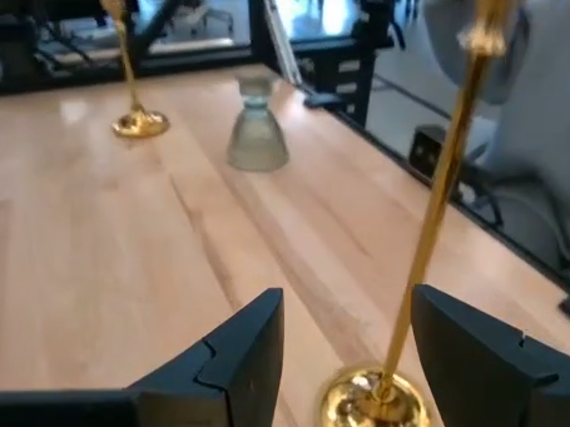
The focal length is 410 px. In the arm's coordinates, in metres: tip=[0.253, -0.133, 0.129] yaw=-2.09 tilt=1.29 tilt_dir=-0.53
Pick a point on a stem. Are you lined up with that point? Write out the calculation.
Stem: at (436, 214)
Going straight down, the gripper lands: below the image
Gap right in the image ~ 0.029 m
Gap up in the image ~ 0.027 m
Image right, in the arm's axes = (cos(yaw), sin(yaw)) = (cos(-2.09), sin(-2.09)) = (-0.496, -0.868)
Image up, in the arm's axes = (-sin(yaw), cos(yaw)) = (0.868, -0.496)
Move = gap right * image right + gap up * image up = 0.029 * (-0.496, -0.868) + 0.027 * (0.868, -0.496) = (0.009, -0.039) m
New position = tip + move = (0.253, -0.133) + (0.009, -0.039) = (0.262, -0.172) m
Distance to move = sqrt(0.009**2 + (-0.039)**2) = 0.040 m
Lined up (within 0.02 m)? 0.040 >= 0.02, so no
